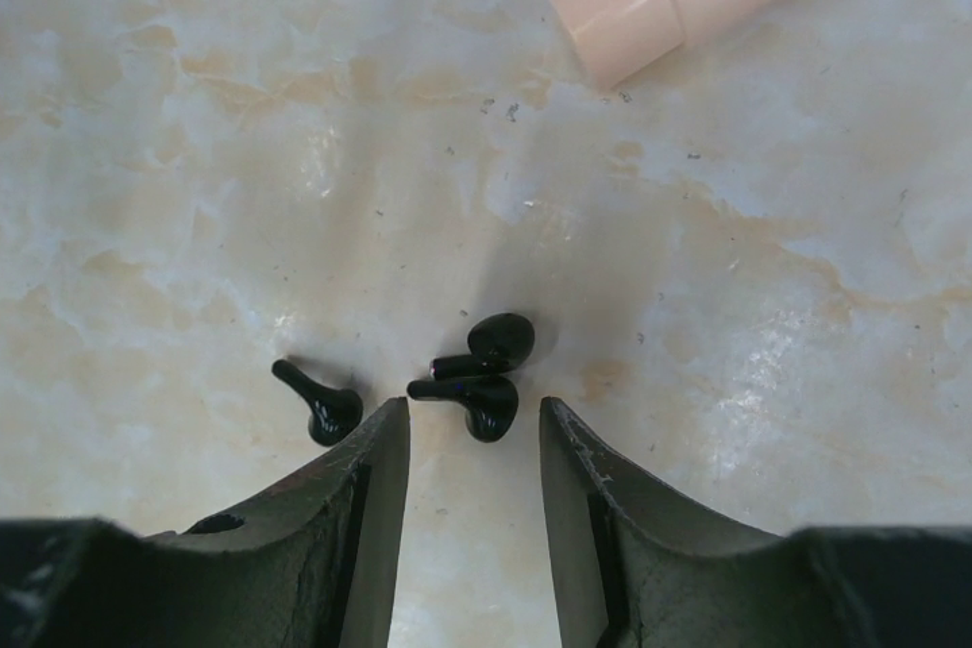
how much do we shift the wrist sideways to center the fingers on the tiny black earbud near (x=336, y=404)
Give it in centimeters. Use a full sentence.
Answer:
The left/right gap between the gripper fingers and the tiny black earbud near (x=336, y=404) measures 4 centimetres to the left.
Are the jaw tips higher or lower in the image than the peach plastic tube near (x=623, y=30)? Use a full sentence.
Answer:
The jaw tips are lower in the image.
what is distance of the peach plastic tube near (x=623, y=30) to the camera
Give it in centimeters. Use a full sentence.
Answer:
The peach plastic tube near (x=623, y=30) appears at a camera distance of 12 centimetres.
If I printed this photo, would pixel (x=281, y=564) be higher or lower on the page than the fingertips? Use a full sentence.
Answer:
Pixel (x=281, y=564) is lower in the photo.
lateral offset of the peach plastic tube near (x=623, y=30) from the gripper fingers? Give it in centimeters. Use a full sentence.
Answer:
With respect to the gripper tips, the lateral displacement of the peach plastic tube near (x=623, y=30) is 3 centimetres to the right.
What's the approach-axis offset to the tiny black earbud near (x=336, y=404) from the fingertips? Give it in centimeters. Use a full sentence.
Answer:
Depth-wise, along the approach, the tiny black earbud near (x=336, y=404) lies in front of the fingers by 1 centimetre.
